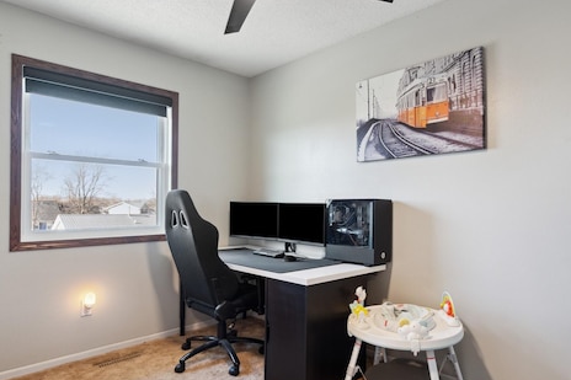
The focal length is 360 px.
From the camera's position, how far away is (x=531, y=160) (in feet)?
6.18

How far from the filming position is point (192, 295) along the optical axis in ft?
8.74

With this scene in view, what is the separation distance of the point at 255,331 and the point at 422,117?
2.26m

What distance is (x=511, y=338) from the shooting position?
6.29 feet

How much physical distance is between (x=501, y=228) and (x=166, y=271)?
101 inches

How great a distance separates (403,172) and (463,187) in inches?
16.7

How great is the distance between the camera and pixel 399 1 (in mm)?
2324

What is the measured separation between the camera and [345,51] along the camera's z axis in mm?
2879

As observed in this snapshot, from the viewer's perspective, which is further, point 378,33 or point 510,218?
point 378,33

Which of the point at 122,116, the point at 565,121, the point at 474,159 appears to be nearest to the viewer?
the point at 565,121

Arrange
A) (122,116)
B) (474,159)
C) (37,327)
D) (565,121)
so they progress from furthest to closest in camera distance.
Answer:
1. (122,116)
2. (37,327)
3. (474,159)
4. (565,121)

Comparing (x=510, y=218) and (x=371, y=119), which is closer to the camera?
(x=510, y=218)

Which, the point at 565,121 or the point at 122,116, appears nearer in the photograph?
the point at 565,121

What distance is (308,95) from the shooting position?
10.4 feet

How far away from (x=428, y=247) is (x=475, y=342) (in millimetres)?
609

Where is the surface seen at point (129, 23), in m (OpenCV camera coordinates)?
(-1.11, -1.19, 2.72)

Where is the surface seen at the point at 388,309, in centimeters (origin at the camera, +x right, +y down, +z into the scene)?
(63, 73, 214)

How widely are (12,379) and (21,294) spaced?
1.73ft

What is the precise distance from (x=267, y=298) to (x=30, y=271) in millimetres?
1625

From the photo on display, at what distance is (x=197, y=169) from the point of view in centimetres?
338

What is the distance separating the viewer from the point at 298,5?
7.95 ft

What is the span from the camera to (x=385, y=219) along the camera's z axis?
244 centimetres

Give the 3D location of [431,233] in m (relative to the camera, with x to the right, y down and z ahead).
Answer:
(0.95, 0.28, 2.28)
